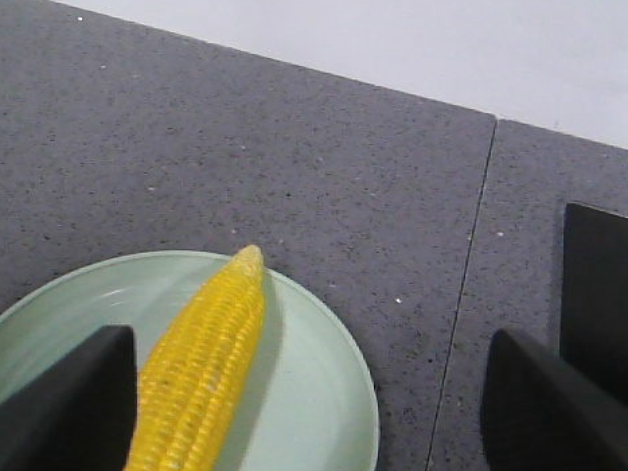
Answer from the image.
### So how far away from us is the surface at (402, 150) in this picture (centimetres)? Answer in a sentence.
It's roughly 51.9cm from the lens.

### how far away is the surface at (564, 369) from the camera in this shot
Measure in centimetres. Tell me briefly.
10.2cm, roughly.

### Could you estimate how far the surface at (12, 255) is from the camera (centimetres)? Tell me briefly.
Approximately 39.8cm.

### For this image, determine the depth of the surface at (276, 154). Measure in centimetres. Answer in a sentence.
The surface at (276, 154) sits about 49.8cm away.

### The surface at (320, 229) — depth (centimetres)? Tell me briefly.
About 44.3cm from the camera.

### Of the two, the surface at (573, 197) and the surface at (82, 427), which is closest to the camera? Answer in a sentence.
Pretty sure it's the surface at (82, 427).

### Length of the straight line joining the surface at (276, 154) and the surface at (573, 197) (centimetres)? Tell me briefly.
22.3cm or so.

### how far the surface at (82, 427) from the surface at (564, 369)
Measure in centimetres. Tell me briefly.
roughly 7.1cm

